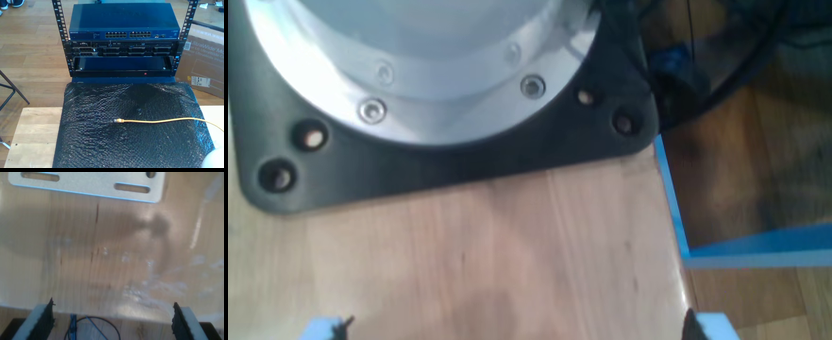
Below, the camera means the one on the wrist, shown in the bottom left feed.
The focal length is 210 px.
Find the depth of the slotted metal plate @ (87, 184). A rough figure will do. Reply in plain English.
The slotted metal plate @ (87, 184) lies at roughly 18 cm from the camera.
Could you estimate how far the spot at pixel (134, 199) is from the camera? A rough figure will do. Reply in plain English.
The depth of the spot at pixel (134, 199) is 19 cm.
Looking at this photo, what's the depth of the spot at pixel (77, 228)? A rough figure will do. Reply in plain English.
Relative to the camera, the spot at pixel (77, 228) sits at a depth of 19 cm.
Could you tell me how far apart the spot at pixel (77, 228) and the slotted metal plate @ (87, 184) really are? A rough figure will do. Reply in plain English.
From the spot at pixel (77, 228) to the slotted metal plate @ (87, 184) it is 4 cm.
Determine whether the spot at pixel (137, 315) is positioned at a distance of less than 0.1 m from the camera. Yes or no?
no
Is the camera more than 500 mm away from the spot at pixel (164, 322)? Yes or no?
no
